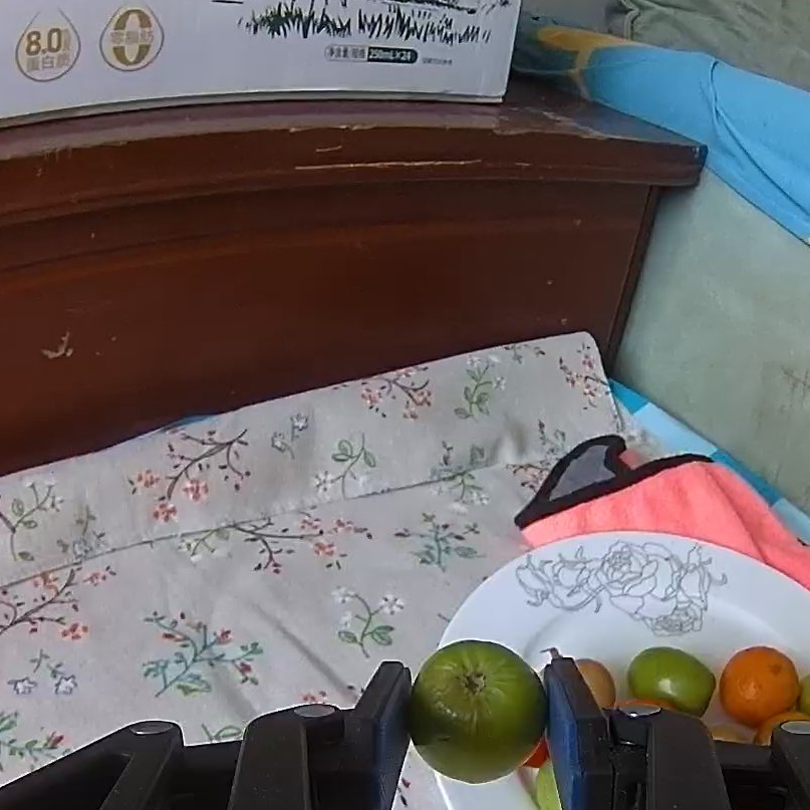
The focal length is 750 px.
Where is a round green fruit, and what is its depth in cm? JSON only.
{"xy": [480, 708], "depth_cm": 13.4}
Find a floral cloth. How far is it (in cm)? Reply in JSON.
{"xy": [218, 572], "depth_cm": 31.4}
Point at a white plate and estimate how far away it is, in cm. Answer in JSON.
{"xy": [602, 599], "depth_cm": 32.1}
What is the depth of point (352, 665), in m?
0.286
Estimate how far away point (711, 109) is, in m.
0.431
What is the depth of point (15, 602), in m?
0.278
